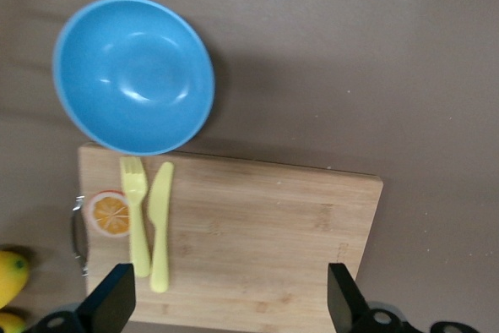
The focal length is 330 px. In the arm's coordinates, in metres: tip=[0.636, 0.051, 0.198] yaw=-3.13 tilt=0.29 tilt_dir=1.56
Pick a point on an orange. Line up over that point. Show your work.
Orange: at (108, 205)
Going straight down, the gripper lands at: (243, 135)
Gap right in the image ≈ -0.151 m
Gap up in the image ≈ -0.072 m
Image right, in the arm's axes = (cos(yaw), sin(yaw)) = (cos(-3.13), sin(-3.13)) = (-1.000, -0.012)
Image up, in the arm's axes = (-sin(yaw), cos(yaw)) = (0.012, -1.000)
Move = gap right · image right + gap up · image up = -0.151 · (-1.000, -0.012) + (-0.072) · (0.012, -1.000) = (0.150, 0.074) m
New position = tip + move = (0.636, 0.051) + (0.150, 0.074) = (0.786, 0.125) m
Distance to move = √(0.150² + 0.074²) = 0.167 m
Lined up before the move (within 0.02 m)? 0.167 ≥ 0.02, so no
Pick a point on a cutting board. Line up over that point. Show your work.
Cutting board: at (258, 229)
Going straight down, the gripper lands at: (243, 135)
Gap right in the image ≈ 0.015 m
Gap up in the image ≈ -0.109 m
Image right, in the arm's axes = (cos(yaw), sin(yaw)) = (cos(-3.13), sin(-3.13)) = (-1.000, -0.012)
Image up, in the arm's axes = (-sin(yaw), cos(yaw)) = (0.012, -1.000)
Move = gap right · image right + gap up · image up = 0.015 · (-1.000, -0.012) + (-0.109) · (0.012, -1.000) = (-0.016, 0.109) m
New position = tip + move = (0.636, 0.051) + (-0.016, 0.109) = (0.620, 0.160) m
Distance to move = √((-0.016)² + 0.109²) = 0.110 m
Lined up before the move (within 0.02 m)? 0.110 ≥ 0.02, so no
